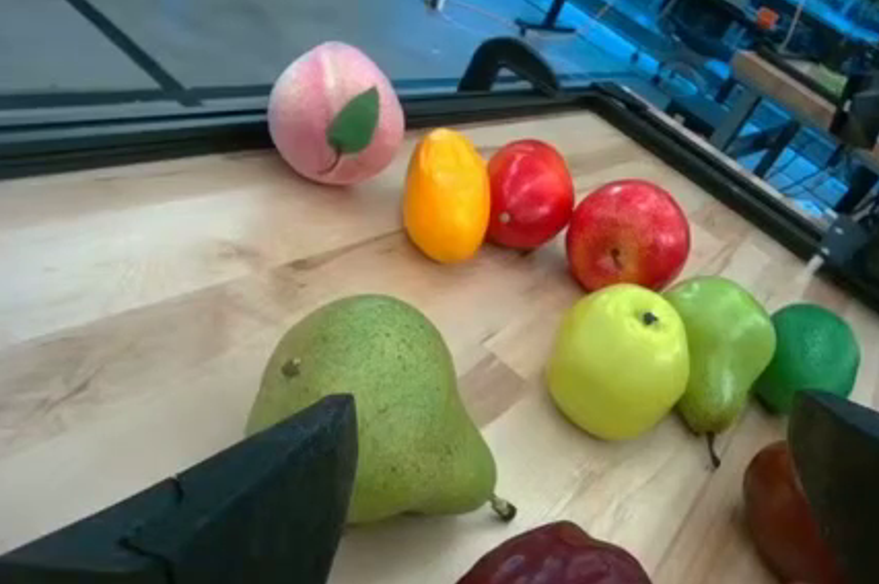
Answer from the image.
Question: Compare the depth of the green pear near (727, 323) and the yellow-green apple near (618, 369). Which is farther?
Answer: green pear

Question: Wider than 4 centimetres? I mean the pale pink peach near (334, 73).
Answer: Yes.

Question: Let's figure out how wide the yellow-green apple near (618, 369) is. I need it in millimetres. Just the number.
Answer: 75

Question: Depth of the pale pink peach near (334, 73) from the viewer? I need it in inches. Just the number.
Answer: 14.8

